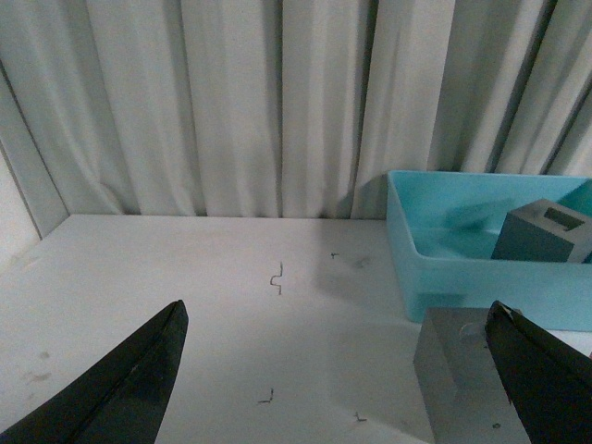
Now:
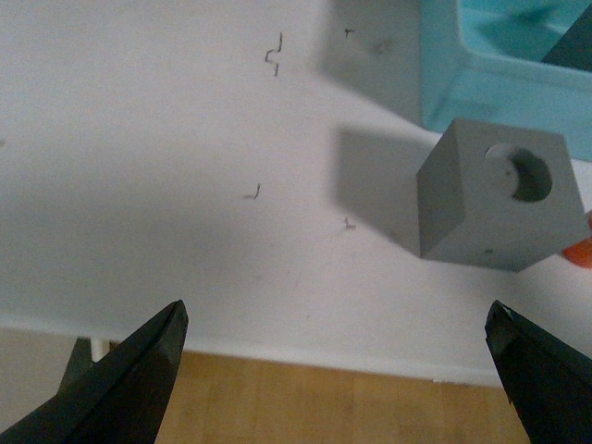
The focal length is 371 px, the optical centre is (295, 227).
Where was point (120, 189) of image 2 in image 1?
hidden
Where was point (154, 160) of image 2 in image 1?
hidden
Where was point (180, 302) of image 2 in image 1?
on the gripper
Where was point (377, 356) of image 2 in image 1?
out of view
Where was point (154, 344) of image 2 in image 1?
on the gripper
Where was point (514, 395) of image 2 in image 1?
on the gripper
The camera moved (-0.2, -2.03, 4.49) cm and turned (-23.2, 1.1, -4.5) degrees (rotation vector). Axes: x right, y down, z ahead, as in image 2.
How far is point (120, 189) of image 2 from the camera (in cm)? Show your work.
Match in image 1: hidden, so can't triangulate
Depth ≈ 31.6 cm
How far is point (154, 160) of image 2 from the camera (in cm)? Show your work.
Match in image 1: hidden, so can't triangulate
Depth ≈ 33.0 cm
